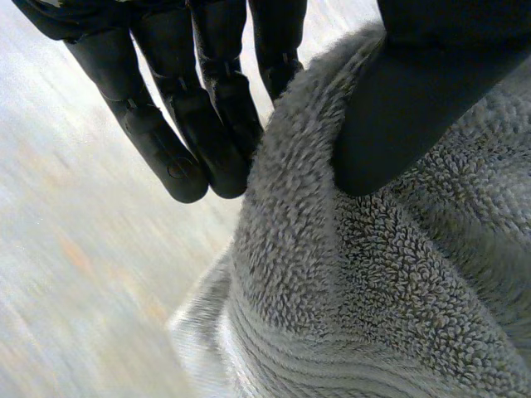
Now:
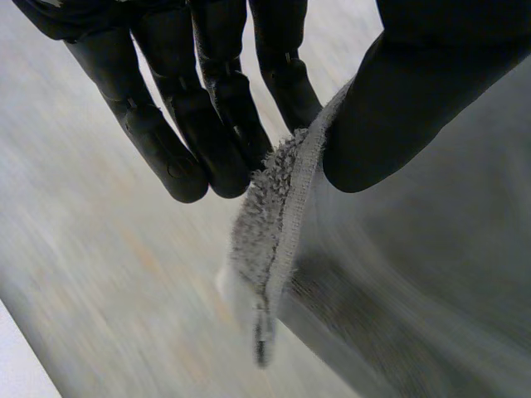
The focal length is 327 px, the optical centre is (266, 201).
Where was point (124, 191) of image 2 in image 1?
[51, 182]
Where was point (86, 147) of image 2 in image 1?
[10, 133]
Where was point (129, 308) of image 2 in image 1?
[53, 309]
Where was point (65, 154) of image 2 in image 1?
out of view
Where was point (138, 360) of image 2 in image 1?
[62, 366]
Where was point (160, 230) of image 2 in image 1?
[90, 225]
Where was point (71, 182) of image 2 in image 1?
out of view
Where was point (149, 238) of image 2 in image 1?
[78, 234]
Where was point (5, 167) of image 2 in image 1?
out of view
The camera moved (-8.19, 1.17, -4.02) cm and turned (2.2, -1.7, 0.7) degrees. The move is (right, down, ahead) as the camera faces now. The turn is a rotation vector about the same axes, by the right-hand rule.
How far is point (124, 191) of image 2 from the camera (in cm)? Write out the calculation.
Match in image 1: (51, 182)
Lens distortion: small
Corrected for the turn = (51, 182) rotated by (-2.2, 1.7, -0.7) degrees = (65, 197)
Shift in x = 65 - 124 = -59 px
Pixels from centre = 65 - 266 = -201 px
Depth = (focal length * move right - pixels from centre * move ahead) / shift = (327 * (-8.19) - (-201) * (-4.02)) / (-59) = (-2678.13 - 808.02) / (-59) = -3486.15 / (-59) = 59.1 cm
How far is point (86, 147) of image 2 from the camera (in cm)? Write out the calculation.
Match in image 1: (10, 133)
Lens distortion: small
Corrected for the turn = (10, 133) rotated by (-2.2, 1.7, -0.7) degrees = (26, 150)
Shift in x = 26 - 86 = -60 px
Pixels from centre = 26 - 266 = -240 px
Depth = (focal length * move right - pixels from centre * move ahead) / shift = (327 * (-8.19) - (-240) * (-4.02)) / (-60) = (-2678.13 - 964.8) / (-60) = -3642.93 / (-60) = 60.7 cm
